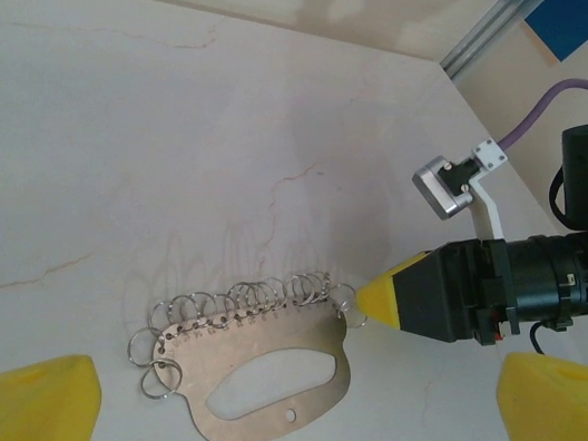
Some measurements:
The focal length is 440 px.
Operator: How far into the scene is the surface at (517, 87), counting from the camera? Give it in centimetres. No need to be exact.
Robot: Depth: 73 centimetres.
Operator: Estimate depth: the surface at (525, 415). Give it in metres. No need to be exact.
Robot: 0.09 metres from the camera.
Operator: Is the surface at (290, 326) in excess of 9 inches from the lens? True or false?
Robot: True.
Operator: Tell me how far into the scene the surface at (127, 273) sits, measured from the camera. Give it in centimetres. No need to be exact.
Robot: Somewhere near 28 centimetres.
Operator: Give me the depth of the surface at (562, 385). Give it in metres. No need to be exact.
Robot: It's 0.07 metres away.
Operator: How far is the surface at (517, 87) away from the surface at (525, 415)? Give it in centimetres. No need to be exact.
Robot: Straight line: 77 centimetres.
